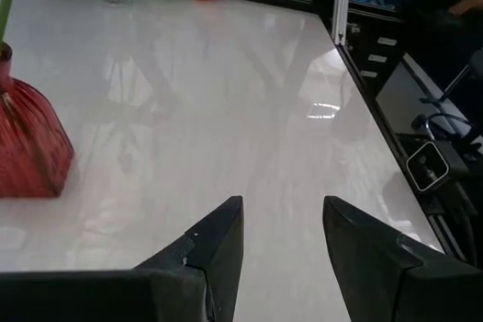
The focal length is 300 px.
Lining my fingers up with the red vase @ (x=16, y=146) takes a sideways move of 17 cm to the left.
In the gripper's forward direction, the gap from the tips to the red vase @ (x=16, y=146) measures 9 cm.
